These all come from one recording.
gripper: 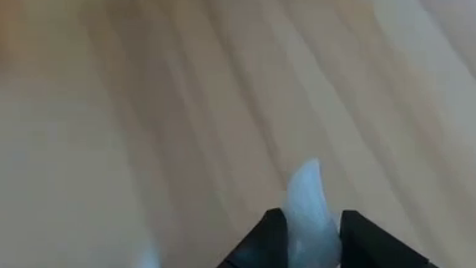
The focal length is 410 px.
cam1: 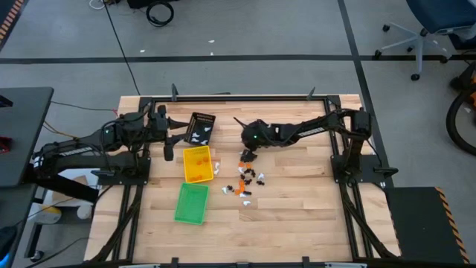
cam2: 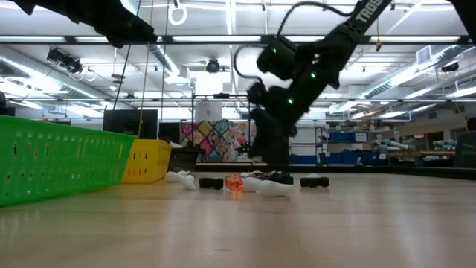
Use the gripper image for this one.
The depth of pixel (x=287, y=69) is 17.1 centimetres.
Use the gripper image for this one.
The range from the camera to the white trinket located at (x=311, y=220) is 9.8 centimetres.
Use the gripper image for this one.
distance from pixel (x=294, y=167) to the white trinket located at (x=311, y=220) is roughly 5.5 centimetres
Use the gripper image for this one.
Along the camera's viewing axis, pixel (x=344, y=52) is 17.4 centimetres out.
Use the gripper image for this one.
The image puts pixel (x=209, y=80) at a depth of 16.9 centimetres.
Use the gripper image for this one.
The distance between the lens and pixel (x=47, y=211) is 14.8 centimetres.
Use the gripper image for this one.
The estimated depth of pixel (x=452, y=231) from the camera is 14.1 centimetres.
